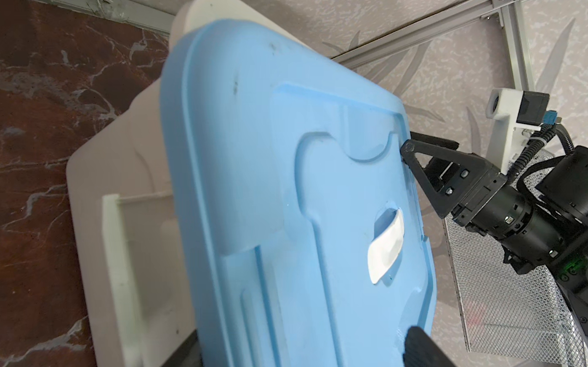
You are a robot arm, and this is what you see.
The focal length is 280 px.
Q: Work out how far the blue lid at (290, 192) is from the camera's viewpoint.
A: approximately 11 centimeters
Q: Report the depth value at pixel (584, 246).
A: approximately 28 centimeters
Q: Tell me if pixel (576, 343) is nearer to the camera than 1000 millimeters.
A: yep
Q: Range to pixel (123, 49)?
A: approximately 26 centimeters
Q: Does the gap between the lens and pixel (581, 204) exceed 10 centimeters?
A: yep
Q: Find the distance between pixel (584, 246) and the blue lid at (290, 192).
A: approximately 35 centimeters
